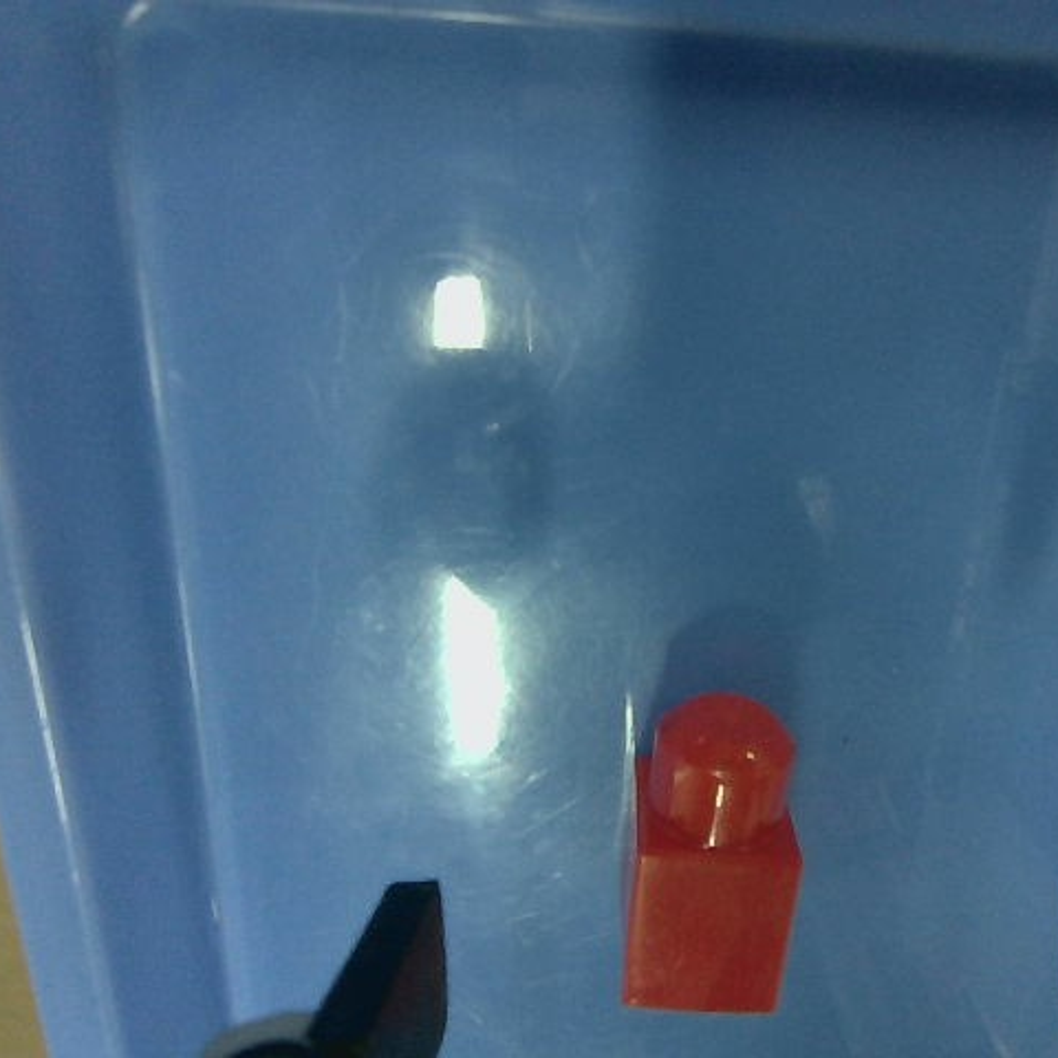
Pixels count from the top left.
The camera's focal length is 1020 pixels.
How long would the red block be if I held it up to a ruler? I'd guess 6.1 centimeters.
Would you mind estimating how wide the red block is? Roughly 3.1 centimeters.
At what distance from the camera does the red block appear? Approximately 18.9 centimeters.
